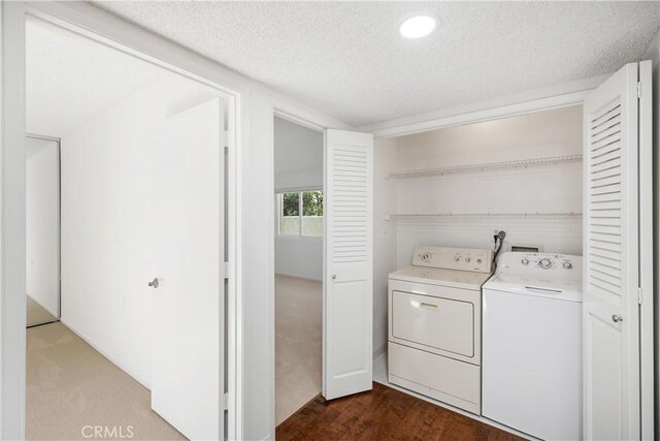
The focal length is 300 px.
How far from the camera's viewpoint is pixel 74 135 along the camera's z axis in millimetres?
3381

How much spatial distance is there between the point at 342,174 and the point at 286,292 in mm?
3808

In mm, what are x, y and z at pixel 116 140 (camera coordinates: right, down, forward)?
(-1899, -705, 2678)

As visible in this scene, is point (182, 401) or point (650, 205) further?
point (182, 401)

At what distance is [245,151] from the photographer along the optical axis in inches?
68.3

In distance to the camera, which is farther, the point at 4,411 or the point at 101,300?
the point at 101,300

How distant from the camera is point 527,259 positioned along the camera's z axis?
2.37m

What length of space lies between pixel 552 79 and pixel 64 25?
7.85 ft

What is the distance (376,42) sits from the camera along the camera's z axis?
1.39 m

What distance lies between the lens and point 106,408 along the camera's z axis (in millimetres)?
2150

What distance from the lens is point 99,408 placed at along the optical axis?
2.15m

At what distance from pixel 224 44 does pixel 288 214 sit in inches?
233

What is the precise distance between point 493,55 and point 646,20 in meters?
0.55

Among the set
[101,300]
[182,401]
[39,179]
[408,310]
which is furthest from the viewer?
[39,179]

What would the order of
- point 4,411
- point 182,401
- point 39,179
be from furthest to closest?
1. point 39,179
2. point 182,401
3. point 4,411

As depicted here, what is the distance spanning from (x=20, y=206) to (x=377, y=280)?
2.49 meters

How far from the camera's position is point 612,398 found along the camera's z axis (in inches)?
59.0

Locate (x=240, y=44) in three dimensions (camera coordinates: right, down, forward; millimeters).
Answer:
(-417, -819, 1410)

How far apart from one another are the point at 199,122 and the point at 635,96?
2.19 meters

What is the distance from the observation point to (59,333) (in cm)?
343

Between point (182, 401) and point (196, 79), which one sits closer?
point (196, 79)

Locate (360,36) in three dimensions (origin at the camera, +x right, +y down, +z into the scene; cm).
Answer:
(14, -82, 135)

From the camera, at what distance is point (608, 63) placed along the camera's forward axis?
1.60 m
